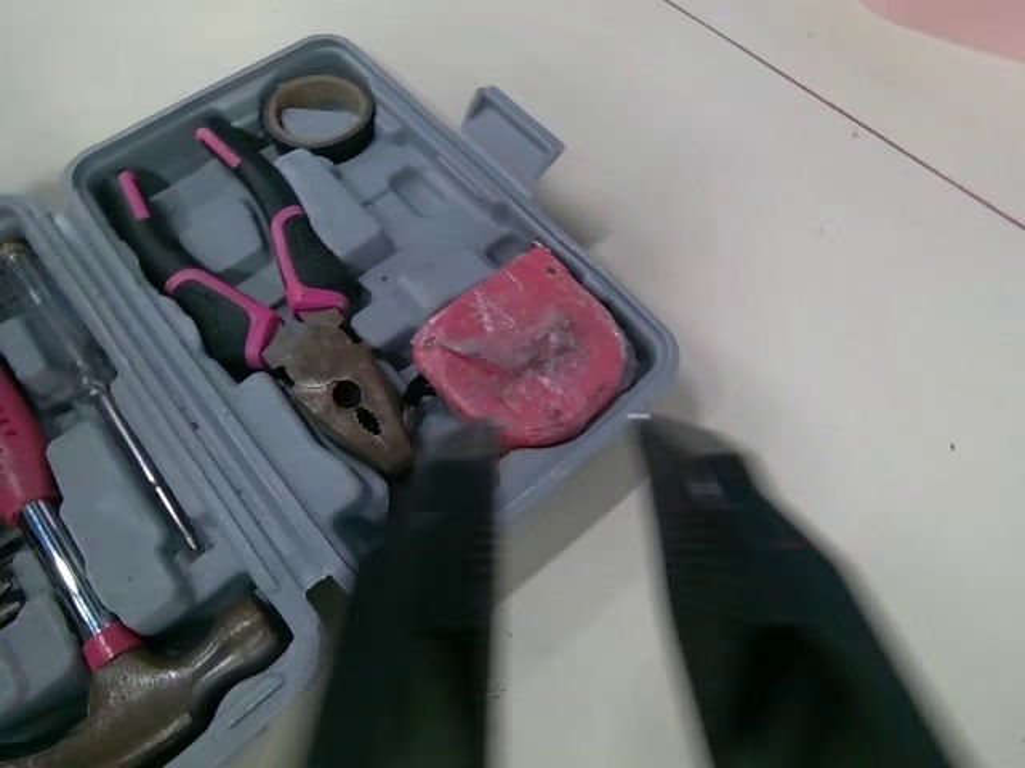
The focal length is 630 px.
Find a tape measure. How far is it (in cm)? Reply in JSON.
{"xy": [522, 360], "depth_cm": 18.7}
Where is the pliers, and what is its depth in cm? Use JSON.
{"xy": [332, 375], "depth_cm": 18.9}
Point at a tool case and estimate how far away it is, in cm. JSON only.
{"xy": [433, 207], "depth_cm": 22.6}
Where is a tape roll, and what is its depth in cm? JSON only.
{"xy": [319, 109], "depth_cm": 24.5}
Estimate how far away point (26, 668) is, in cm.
15.9
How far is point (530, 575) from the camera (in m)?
0.17
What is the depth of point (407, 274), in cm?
20.8
